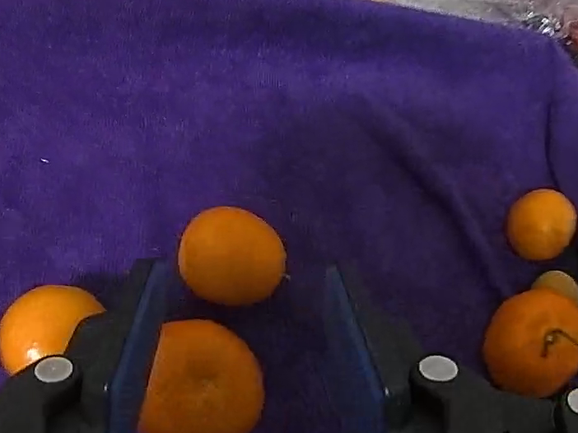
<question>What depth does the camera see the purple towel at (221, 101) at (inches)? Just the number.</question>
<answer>8.3</answer>
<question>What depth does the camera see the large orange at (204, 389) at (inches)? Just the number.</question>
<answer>4.9</answer>
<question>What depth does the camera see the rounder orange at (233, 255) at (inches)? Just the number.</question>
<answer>6.0</answer>
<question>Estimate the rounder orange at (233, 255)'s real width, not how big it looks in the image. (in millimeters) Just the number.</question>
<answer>35</answer>
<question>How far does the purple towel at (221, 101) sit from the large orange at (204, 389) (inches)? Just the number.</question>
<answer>4.8</answer>
